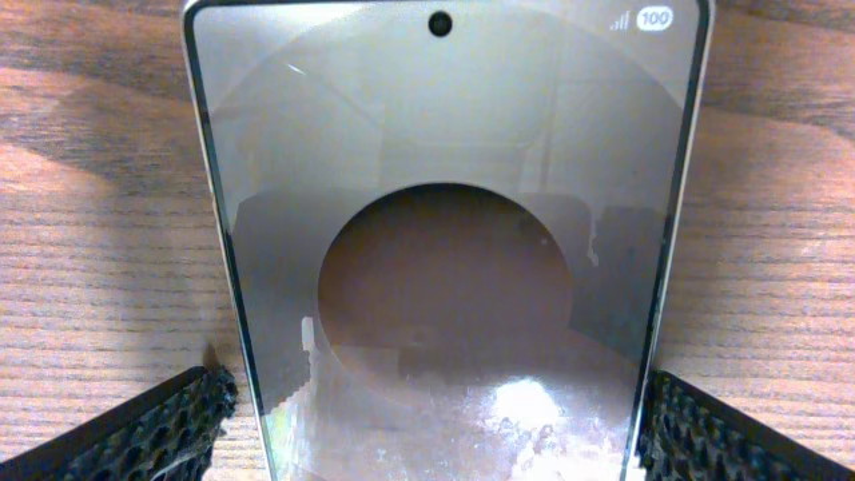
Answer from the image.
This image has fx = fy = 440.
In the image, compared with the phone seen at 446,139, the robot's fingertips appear lower.
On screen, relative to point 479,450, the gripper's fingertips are higher.
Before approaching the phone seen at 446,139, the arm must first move 0.3 centimeters to the right and 5.6 centimeters up.
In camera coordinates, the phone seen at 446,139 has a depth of 6.8 centimeters.
